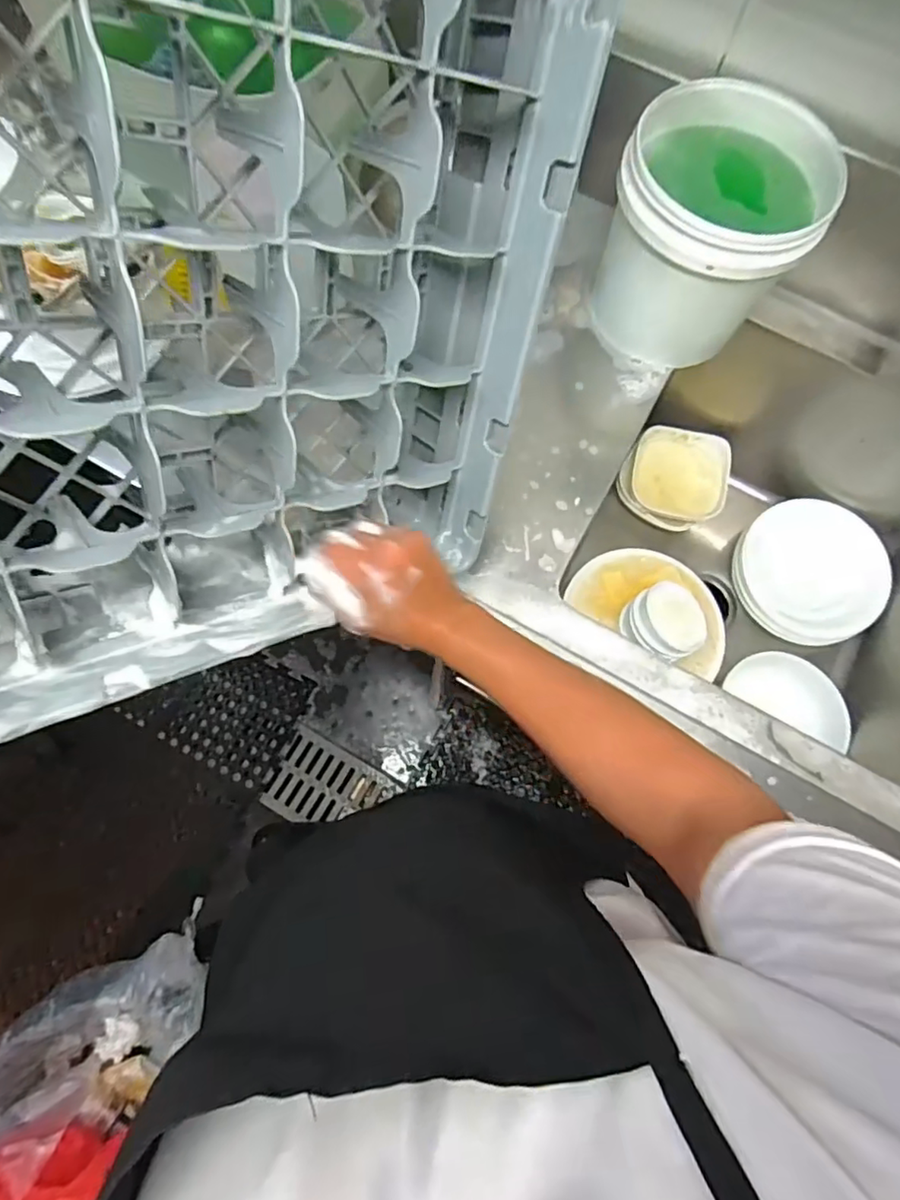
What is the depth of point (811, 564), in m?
0.948
